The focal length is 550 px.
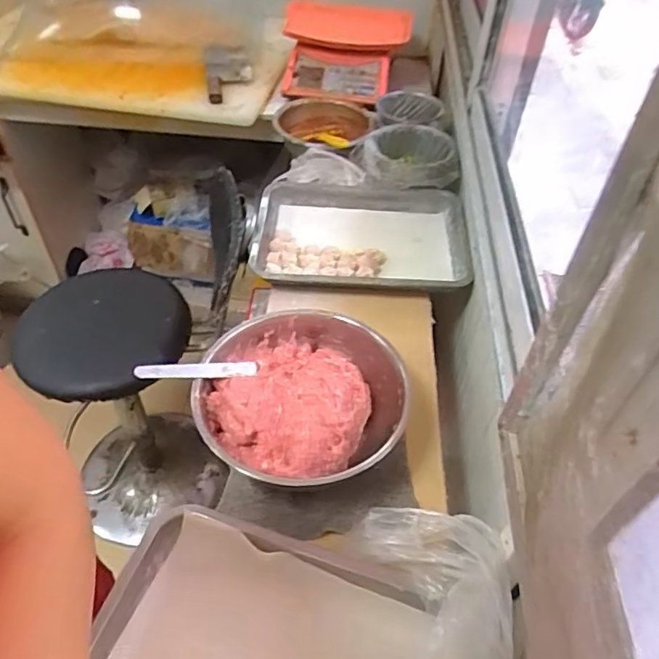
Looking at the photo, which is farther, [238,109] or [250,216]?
[238,109]

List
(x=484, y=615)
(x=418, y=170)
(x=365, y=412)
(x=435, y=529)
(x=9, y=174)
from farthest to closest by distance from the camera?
(x=9, y=174) → (x=418, y=170) → (x=365, y=412) → (x=435, y=529) → (x=484, y=615)

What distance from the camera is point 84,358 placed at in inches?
38.54

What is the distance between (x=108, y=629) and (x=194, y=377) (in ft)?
0.848

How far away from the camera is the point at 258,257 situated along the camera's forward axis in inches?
34.17

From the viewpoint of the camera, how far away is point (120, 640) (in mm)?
510

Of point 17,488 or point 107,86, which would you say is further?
point 107,86

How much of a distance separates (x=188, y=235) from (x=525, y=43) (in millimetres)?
998

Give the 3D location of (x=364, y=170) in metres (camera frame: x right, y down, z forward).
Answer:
(0.065, -0.294, 1.019)

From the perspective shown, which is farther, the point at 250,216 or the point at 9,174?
the point at 9,174

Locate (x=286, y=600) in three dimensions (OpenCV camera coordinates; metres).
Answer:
(-0.042, 0.264, 0.538)

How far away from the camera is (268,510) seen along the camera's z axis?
0.625m

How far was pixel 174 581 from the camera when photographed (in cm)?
53.9

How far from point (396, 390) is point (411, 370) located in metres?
0.099

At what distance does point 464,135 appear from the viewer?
85.5cm

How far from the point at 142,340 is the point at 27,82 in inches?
26.45

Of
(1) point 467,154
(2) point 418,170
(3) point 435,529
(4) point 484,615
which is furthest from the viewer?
(2) point 418,170

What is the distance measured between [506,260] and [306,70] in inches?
33.62

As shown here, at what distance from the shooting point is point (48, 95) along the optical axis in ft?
3.902

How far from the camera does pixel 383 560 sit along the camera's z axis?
0.533 metres

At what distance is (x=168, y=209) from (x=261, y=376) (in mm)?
1059

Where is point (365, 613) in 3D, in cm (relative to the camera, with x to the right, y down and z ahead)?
(3.4, 27.1, 52.7)

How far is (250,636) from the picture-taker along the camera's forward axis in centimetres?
52.4
